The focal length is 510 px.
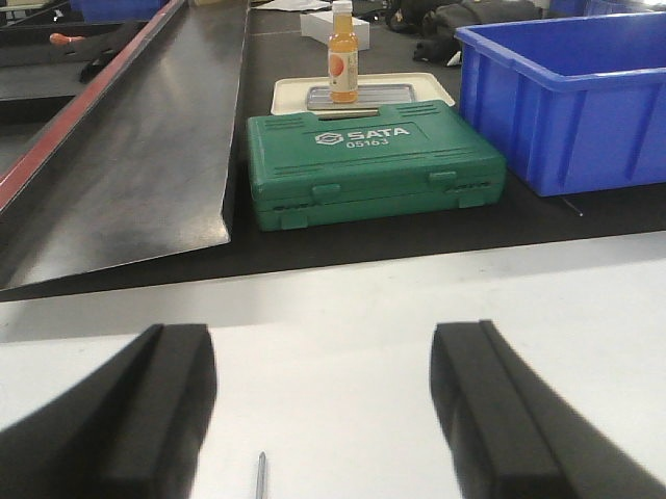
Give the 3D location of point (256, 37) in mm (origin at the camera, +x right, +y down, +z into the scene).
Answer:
(-224, -648, 1767)

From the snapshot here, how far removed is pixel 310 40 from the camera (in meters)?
1.70

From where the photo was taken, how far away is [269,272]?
676mm

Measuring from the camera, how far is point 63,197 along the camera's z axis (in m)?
0.77

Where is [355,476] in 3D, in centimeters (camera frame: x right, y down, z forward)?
(2.8, 20.7, 42.9)

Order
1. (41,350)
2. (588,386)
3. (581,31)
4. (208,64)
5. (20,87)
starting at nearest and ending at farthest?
(588,386) < (41,350) < (581,31) < (208,64) < (20,87)

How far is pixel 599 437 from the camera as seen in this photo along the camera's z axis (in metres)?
0.08

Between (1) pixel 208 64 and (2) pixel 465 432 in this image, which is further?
(1) pixel 208 64

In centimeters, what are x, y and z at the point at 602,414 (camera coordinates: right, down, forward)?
(25.3, 17.0, 46.9)

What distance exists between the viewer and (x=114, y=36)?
2029mm

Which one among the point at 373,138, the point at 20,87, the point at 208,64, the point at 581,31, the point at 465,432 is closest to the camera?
the point at 465,432

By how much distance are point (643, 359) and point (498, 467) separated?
54.7 centimetres

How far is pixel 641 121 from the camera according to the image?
0.68 metres

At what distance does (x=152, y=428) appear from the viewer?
85 mm

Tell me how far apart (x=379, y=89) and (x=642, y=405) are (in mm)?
856

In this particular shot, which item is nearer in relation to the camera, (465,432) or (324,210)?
(465,432)

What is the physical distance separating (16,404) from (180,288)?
0.700 ft

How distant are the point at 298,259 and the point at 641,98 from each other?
0.48 meters

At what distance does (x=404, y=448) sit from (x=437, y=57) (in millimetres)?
1149

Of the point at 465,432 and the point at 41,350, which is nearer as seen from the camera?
the point at 465,432

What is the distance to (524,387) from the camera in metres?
0.09

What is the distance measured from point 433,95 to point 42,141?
2.645ft

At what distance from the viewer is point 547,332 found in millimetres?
561
